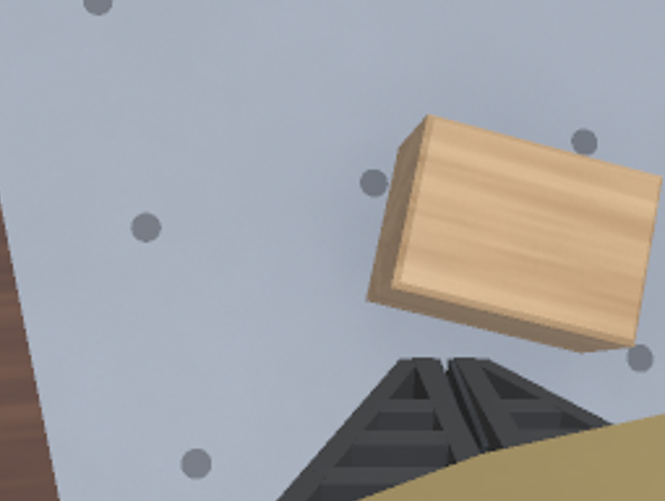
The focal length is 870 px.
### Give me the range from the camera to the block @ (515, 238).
17.6 cm.

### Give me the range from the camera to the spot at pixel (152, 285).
18.8 cm.

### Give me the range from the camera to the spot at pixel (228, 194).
19.4 cm.

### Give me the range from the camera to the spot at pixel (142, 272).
18.8 cm.

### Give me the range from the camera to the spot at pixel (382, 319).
19.5 cm.

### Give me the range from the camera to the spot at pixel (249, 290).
19.1 cm.

